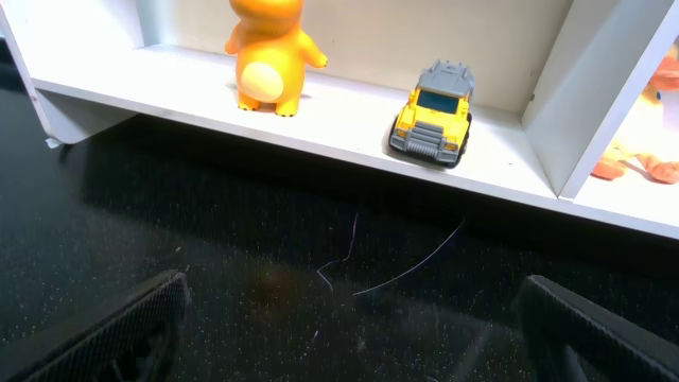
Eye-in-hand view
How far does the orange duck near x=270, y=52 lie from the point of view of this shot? ~0.306 m
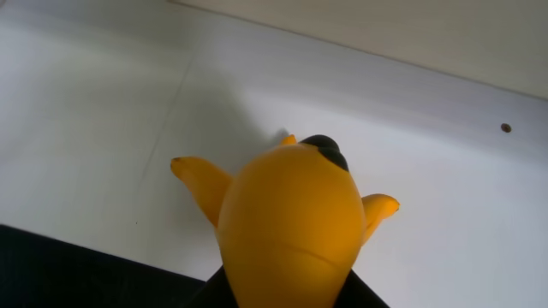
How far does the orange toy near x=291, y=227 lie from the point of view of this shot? ~0.066 m
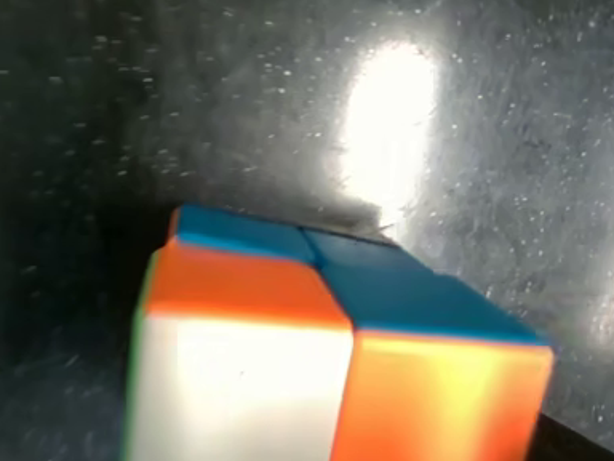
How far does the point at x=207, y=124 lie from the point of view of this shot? ~0.111 m
